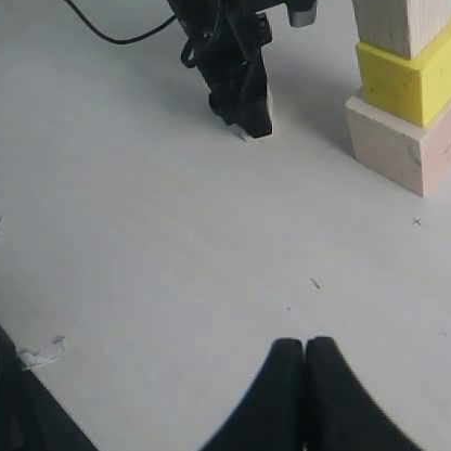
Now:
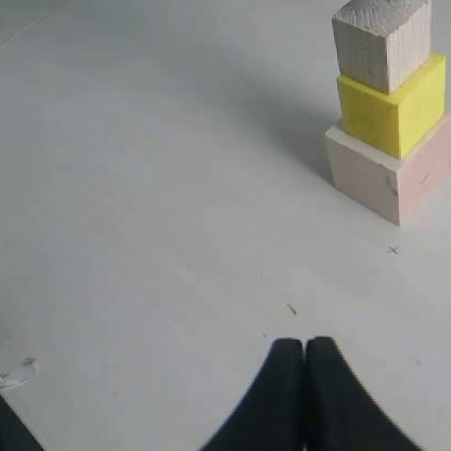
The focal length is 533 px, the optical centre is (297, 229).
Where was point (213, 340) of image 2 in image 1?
[237, 316]
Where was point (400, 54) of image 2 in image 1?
[422, 17]
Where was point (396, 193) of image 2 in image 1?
[419, 163]
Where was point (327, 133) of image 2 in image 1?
[348, 104]
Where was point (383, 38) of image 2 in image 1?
[403, 0]
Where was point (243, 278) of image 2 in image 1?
[265, 253]
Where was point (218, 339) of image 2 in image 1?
[242, 315]
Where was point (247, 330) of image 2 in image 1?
[271, 305]
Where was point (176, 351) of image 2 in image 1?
[201, 327]
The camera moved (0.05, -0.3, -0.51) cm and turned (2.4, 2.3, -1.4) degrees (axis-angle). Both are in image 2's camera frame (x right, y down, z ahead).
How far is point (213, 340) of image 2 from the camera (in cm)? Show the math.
Match in image 1: (237, 316)
Lens distortion: small
Corrected for the turn = (237, 316) rotated by (-2.4, -2.3, 1.4) degrees = (212, 338)
Parallax in y = 338 - 340 = -2 px, too small to triangulate
Depth by eye ~ 47.5 cm
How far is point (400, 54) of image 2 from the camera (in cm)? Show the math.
Match in image 1: (422, 17)
Lens distortion: small
Corrected for the turn = (422, 17) rotated by (-2.4, -2.3, 1.4) degrees = (403, 47)
Parallax in y = 47 - 54 = -7 px, too small to triangulate
Depth by eye ~ 37.1 cm
